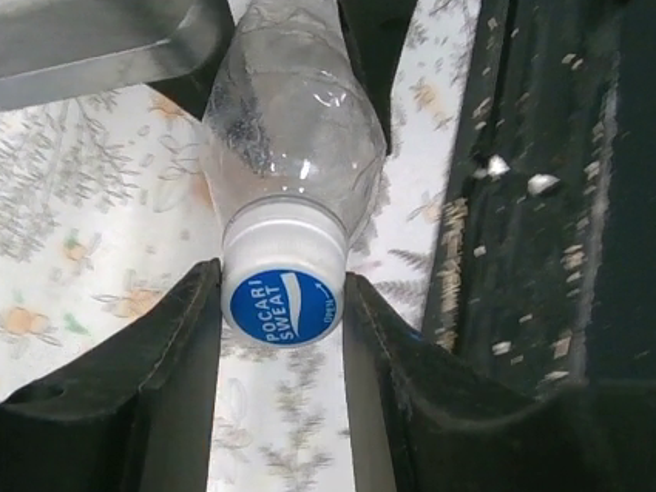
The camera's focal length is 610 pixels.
Prompt: In this image, which is closer: the blue-labelled bottle at 295,150 or the white cap at 286,247?
Response: the white cap

Prompt: Set the gripper width for the white cap at 286,247: how wide is it? In mm, please.
Response: roughly 28 millimetres

